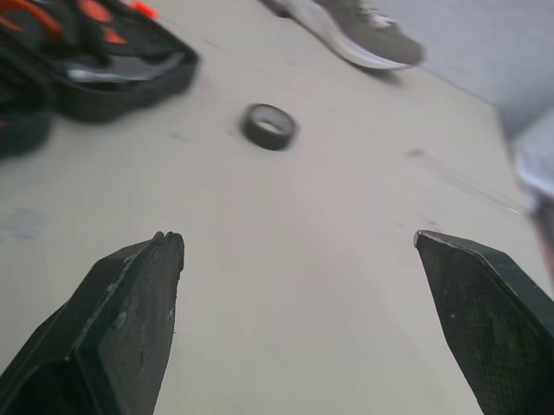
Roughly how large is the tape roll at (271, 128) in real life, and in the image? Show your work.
True size ≈ 4.5 cm
Endpoints: (244, 115), (293, 139)
Apparent size = √((293 - 244)² + (139 - 115)²) = 55 px
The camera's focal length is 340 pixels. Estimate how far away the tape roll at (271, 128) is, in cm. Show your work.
Distance from the camera = focal length × true size / apparent size = 340 × 4.5 / 55 = 27.8 cm
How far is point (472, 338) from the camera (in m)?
0.07
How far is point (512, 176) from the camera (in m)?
0.46
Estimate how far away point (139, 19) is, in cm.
28.8
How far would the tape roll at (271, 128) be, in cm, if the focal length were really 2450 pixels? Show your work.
Distance from the camera = focal length × true size / apparent size = 2450 × 4.5 / 55 = 200.5 cm
